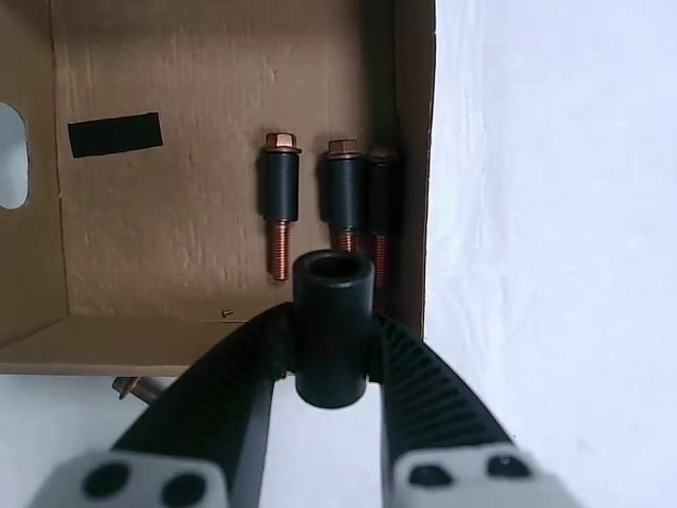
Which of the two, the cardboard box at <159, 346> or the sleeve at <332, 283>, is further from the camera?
The cardboard box
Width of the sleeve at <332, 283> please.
2.1 cm
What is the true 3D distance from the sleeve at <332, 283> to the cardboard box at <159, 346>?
13.0 cm
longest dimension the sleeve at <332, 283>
4.5 cm
